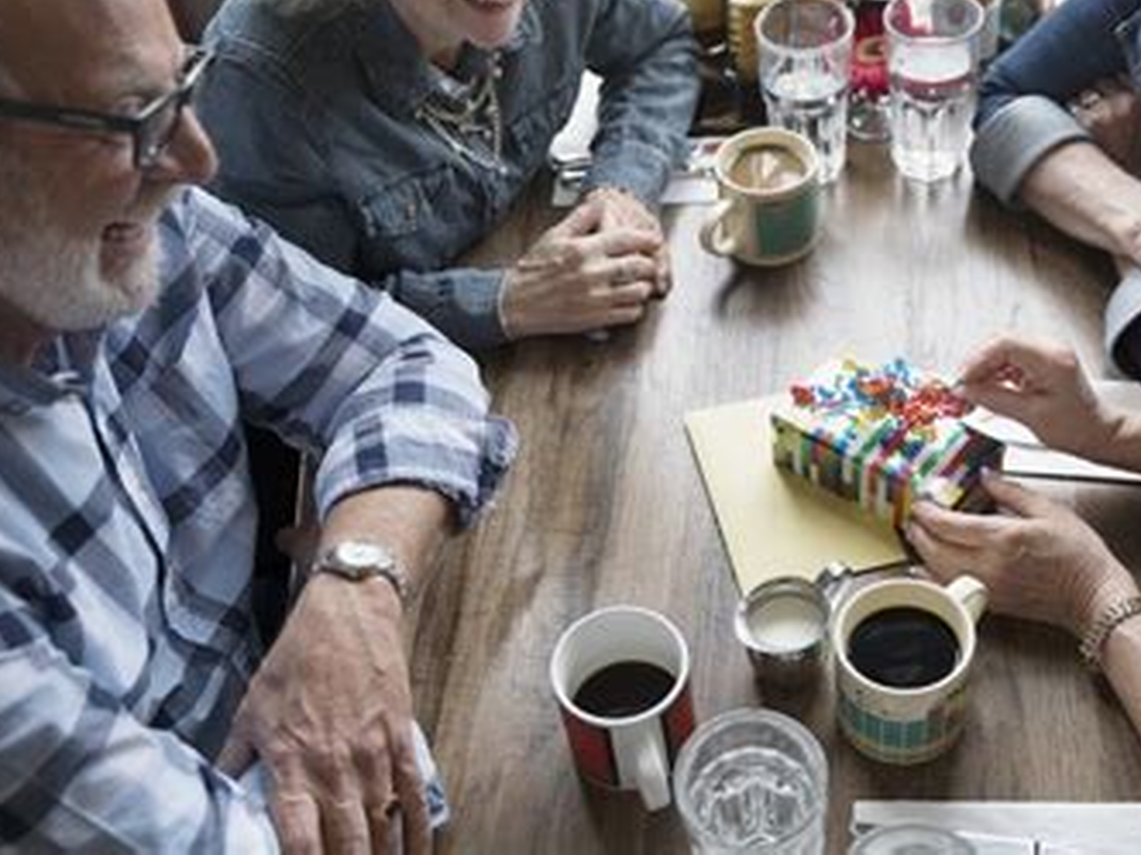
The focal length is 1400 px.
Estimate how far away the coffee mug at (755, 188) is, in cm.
157.9
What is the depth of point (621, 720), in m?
1.13
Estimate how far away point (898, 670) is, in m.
1.15
